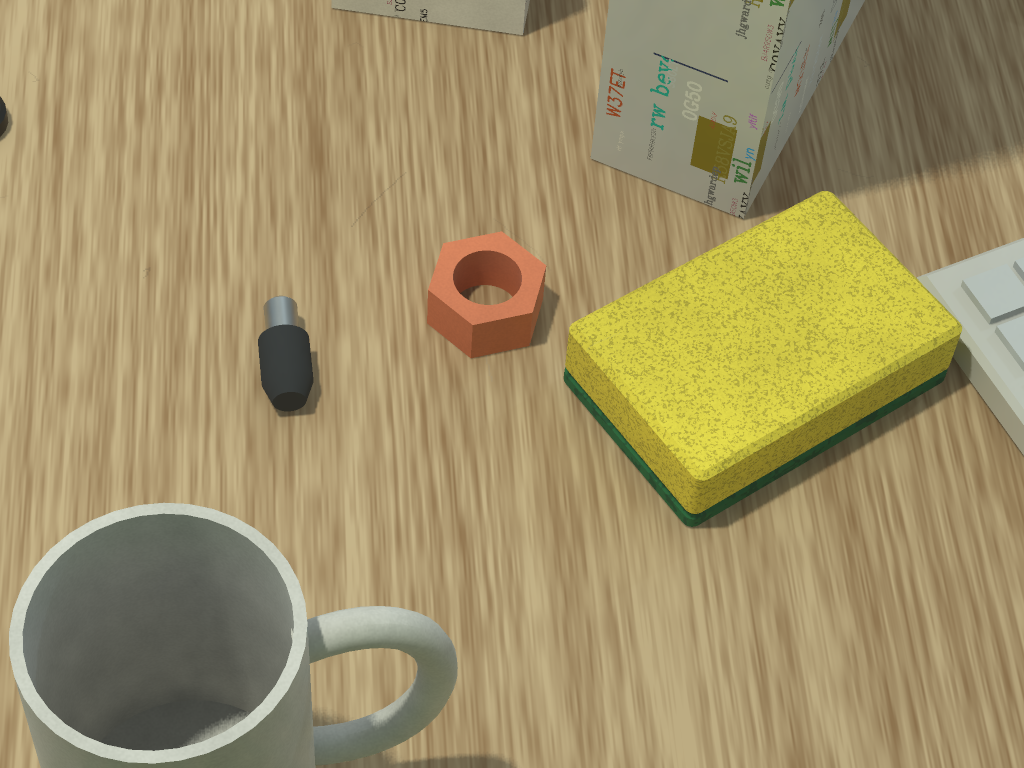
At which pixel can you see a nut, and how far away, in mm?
(490,269), 669 mm

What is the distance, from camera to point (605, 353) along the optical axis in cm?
62.9

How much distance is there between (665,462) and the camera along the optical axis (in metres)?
0.619

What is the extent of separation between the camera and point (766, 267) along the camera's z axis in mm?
650

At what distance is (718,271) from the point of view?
0.648 m

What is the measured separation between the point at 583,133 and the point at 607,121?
2.5 centimetres

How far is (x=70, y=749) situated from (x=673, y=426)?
0.209 m

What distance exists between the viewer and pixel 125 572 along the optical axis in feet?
1.722

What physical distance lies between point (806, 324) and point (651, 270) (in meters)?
0.064

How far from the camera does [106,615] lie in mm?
535

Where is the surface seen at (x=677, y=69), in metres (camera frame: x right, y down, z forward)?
(0.050, -0.095, 0.658)

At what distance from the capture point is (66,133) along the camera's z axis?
2.307 feet

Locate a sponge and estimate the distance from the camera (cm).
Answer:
(759,355), 63.1 cm

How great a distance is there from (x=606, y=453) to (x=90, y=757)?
21.4 cm

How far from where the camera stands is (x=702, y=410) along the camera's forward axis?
0.619m

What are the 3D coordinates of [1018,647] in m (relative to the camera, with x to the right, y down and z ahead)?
(0.141, 0.074, 0.611)

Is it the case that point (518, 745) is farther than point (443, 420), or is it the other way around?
point (443, 420)

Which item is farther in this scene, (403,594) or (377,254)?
(377,254)

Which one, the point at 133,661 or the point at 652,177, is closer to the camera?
the point at 133,661
